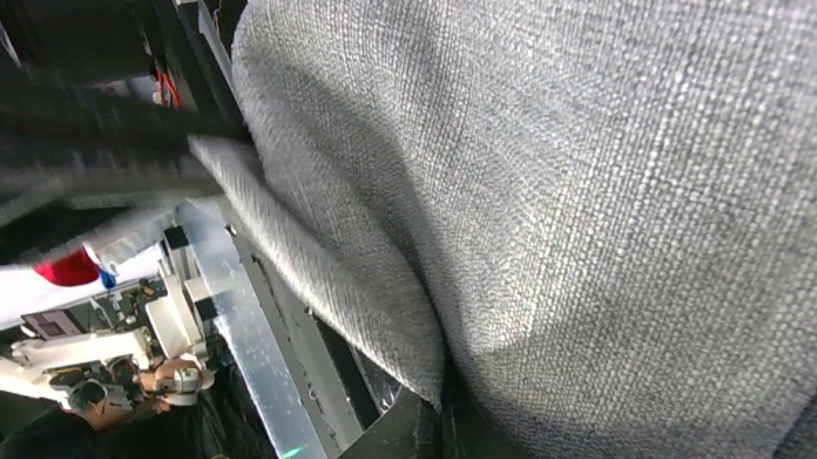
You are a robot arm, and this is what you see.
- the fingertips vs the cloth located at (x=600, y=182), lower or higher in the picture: Lower.
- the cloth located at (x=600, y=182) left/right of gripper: Right.
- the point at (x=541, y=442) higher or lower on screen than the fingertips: Lower.
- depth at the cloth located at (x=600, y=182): 74 mm.
